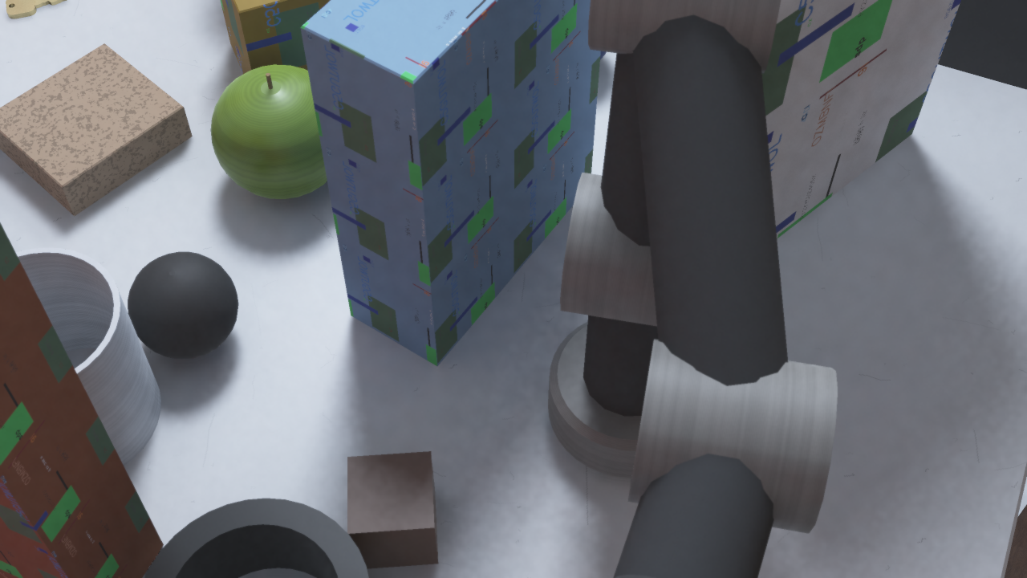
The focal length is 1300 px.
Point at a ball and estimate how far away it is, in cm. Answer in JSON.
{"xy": [183, 305], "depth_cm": 65.7}
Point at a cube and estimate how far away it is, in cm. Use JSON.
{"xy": [392, 509], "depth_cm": 60.3}
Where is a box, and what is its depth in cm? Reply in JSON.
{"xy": [448, 149], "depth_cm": 58.0}
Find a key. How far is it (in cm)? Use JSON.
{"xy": [26, 7], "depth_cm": 85.5}
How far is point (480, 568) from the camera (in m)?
0.63
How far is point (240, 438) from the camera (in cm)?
67.0
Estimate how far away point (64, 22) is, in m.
0.85
